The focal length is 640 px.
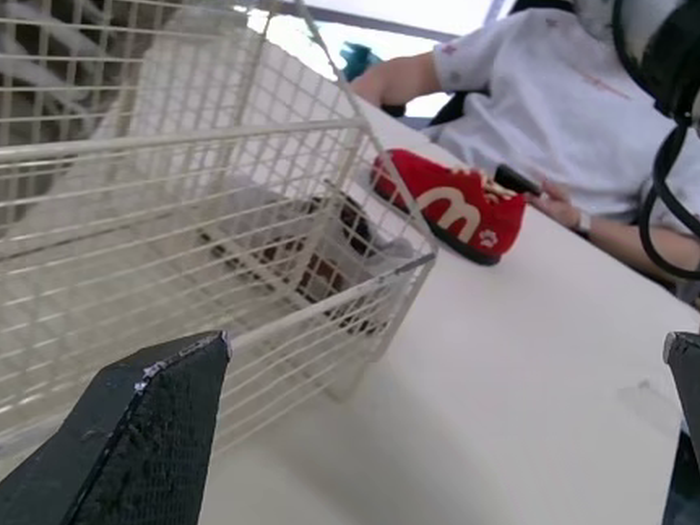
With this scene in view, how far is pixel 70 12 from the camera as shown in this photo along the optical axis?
10.62 inches

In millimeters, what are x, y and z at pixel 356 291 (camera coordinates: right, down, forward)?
(3, 13, 292)

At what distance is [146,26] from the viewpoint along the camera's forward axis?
0.301 metres

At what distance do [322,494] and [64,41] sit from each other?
0.760ft

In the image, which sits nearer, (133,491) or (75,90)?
(133,491)

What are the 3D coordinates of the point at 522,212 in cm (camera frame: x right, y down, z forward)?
(16.0, -4.7, 59.0)

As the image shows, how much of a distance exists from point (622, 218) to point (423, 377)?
742 mm

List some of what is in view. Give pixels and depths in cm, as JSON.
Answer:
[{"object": "person", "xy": [553, 101], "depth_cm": 102.6}]

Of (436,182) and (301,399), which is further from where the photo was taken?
(436,182)

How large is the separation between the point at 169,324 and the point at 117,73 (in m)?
0.140

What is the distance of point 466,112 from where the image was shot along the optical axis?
108.9 cm

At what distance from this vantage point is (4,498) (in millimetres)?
61

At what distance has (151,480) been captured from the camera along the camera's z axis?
0.236 feet

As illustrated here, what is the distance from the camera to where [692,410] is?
89 mm

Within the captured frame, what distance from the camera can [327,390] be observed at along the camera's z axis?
1.235ft

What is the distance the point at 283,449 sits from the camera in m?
0.329

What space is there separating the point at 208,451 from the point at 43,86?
0.229 m

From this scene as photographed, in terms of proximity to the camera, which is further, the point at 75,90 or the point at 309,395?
the point at 309,395
